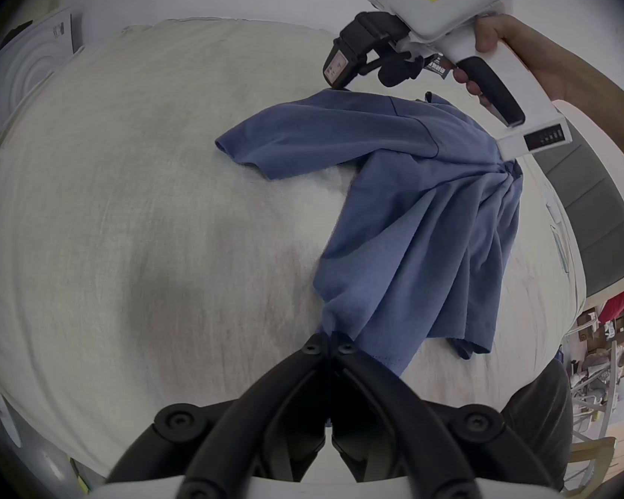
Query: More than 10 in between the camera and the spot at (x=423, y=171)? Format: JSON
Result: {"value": false}
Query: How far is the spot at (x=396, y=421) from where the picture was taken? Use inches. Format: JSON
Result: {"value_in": 1.7}
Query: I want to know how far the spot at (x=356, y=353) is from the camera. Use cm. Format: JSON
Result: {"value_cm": 8.3}
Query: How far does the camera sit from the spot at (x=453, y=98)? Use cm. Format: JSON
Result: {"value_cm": 46.6}
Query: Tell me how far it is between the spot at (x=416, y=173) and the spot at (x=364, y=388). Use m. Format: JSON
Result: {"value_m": 0.183}
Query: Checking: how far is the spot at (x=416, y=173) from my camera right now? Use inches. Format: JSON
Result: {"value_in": 6.9}
